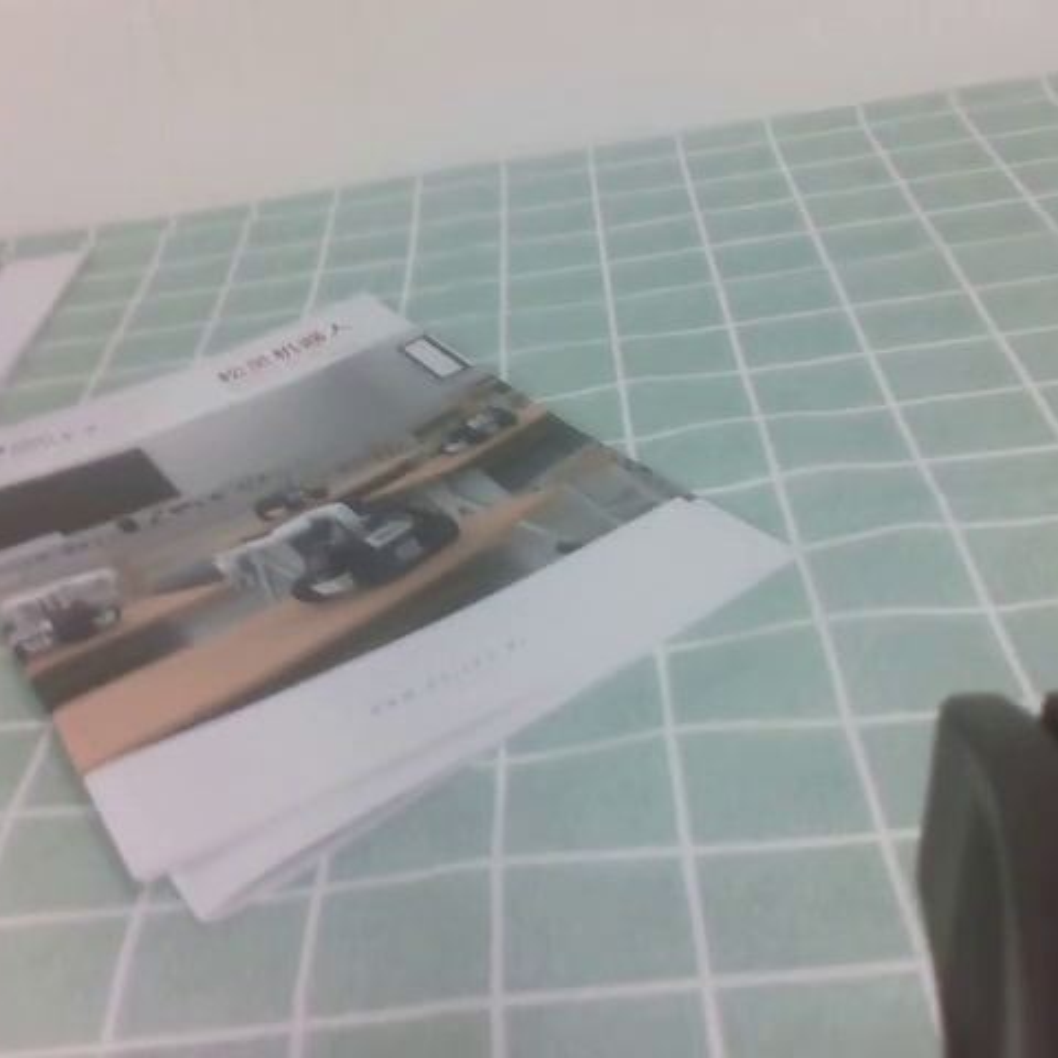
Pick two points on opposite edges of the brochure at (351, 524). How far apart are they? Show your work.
True size ≈ 21.1 cm
Endpoints: (42, 701), (547, 412)
Apparent size = √((547 − 42)² + (701 − 412)²) = 582 px
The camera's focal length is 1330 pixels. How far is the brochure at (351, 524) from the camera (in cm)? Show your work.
Distance = focal length × true size ÷ apparent size = 1330 × 21.1 ÷ 582 = 48.2 cm
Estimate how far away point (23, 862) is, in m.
0.374
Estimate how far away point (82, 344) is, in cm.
64.9
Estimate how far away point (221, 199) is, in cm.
76.2
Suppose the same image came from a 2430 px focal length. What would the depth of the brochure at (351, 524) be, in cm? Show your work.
Distance = focal length × true size ÷ apparent size = 2430 × 21.1 ÷ 582 = 88.1 cm
